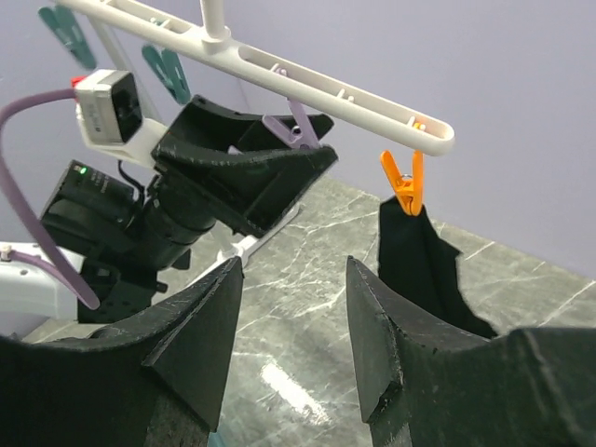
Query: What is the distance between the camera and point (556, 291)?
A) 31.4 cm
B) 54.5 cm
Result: B)
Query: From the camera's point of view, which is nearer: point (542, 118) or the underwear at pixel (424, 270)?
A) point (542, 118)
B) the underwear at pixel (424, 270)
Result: B)
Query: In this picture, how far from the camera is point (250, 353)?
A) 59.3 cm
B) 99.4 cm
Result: A)
